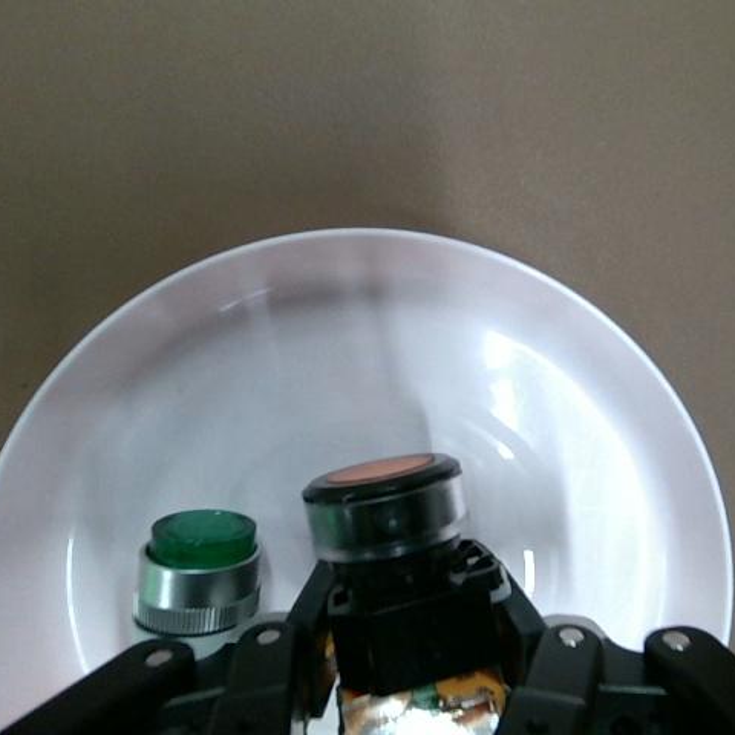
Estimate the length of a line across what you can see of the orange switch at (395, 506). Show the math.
True size: about 3.2 cm
Edge pixels: (309, 523), (462, 493)
Size in the image = sqrt((462 - 309)^2 + (523 - 493)^2) = 156 px
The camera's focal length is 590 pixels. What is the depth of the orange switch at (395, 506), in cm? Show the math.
Distance from the camera = focal length * true size / size in the image = 590 * 3.2 / 156 = 12.1 cm
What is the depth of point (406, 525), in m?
0.12
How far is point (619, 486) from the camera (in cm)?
15.6
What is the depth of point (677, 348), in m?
0.16
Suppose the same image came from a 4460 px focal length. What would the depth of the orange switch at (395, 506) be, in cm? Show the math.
Distance from the camera = focal length * true size / size in the image = 4460 * 3.2 / 156 = 91.5 cm
